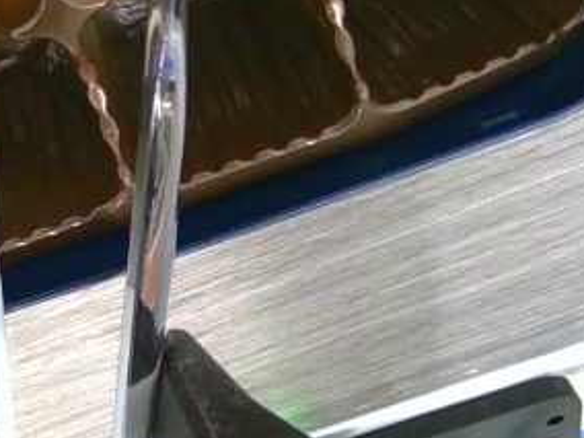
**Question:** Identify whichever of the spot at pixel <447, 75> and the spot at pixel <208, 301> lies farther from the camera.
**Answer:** the spot at pixel <208, 301>

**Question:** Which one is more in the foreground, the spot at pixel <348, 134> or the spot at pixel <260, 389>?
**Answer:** the spot at pixel <348, 134>

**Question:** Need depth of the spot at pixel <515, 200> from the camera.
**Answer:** 273 mm

